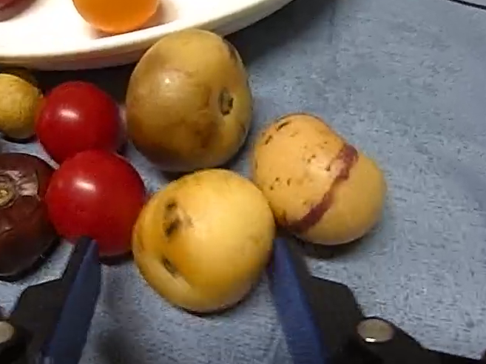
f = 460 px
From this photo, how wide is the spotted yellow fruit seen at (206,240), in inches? 1.5 in, roughly.
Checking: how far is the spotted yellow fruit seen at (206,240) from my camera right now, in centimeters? About 10.4 cm.
